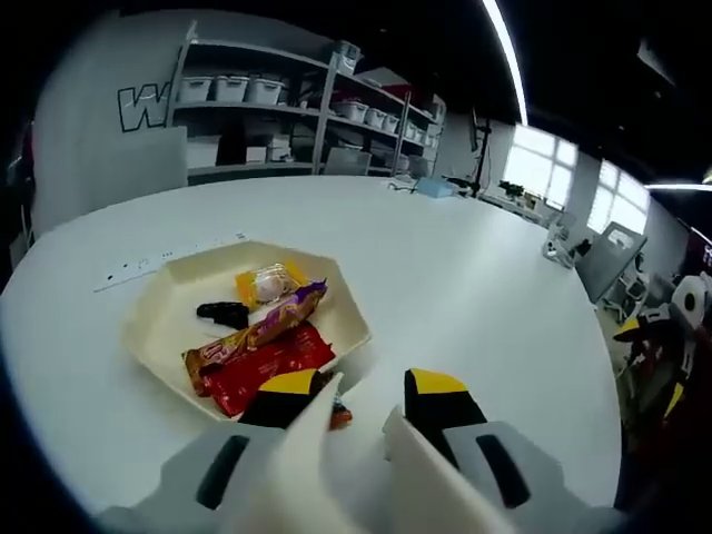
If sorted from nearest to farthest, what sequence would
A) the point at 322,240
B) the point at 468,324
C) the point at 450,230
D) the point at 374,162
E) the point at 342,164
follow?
the point at 468,324 → the point at 322,240 → the point at 450,230 → the point at 342,164 → the point at 374,162

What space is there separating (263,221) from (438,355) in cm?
37.5

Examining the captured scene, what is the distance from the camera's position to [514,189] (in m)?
2.902

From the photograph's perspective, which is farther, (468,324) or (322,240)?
(322,240)

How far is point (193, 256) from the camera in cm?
20.7

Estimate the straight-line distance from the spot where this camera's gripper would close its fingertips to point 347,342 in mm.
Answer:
53

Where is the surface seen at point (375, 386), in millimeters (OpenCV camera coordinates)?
(11, 87, 158)

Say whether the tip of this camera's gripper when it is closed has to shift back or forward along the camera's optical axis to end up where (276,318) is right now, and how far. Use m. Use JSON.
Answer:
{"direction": "forward", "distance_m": 0.022}

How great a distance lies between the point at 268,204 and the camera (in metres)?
0.528

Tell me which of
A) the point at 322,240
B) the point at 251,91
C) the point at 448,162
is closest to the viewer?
the point at 322,240

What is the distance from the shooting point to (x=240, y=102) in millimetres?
1335

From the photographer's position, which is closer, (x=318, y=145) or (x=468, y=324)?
(x=468, y=324)

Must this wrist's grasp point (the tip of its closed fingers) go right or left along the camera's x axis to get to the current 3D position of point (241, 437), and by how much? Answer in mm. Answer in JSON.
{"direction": "left", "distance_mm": 34}

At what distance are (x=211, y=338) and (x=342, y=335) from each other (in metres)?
0.108

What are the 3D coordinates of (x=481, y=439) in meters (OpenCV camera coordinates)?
(0.036, 0.051, 0.049)

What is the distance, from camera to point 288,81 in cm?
200.6

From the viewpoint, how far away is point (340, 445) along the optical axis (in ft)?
0.370

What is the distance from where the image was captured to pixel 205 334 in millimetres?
156

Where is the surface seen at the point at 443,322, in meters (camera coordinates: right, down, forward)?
(0.088, 0.058, 0.237)

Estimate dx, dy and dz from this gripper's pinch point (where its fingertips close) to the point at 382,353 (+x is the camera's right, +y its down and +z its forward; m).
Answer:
(0.020, 0.021, 0.064)

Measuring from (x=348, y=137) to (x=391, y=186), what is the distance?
2495 millimetres

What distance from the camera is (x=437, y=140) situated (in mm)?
3923

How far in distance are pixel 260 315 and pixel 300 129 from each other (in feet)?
9.342

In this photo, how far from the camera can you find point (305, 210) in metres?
0.516

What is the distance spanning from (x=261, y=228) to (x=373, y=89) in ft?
9.200

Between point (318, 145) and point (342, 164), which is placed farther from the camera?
point (342, 164)

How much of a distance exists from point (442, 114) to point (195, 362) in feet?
17.204
